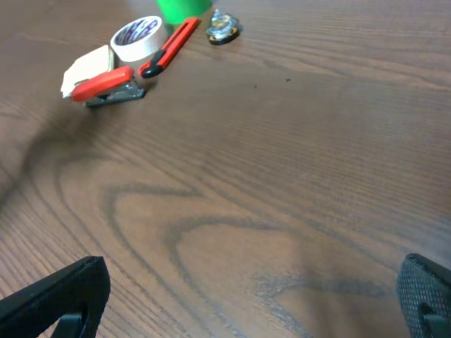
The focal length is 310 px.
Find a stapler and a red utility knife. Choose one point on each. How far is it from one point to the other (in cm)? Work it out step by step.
Stapler: pixel (113, 88), depth ≈ 39.6 cm
Red utility knife: pixel (154, 66), depth ≈ 42.6 cm
Difference in the image plane ≈ 5.9 cm
Depth difference = 42.6 - 39.6 = 3.0 cm
Straight-line distance = √(difference in the image plane² + depth difference²) = √(5.9² + 3.0²) = 6.6 cm
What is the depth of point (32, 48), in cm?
66.9
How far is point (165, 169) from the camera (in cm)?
30.6
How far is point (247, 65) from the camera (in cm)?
37.9
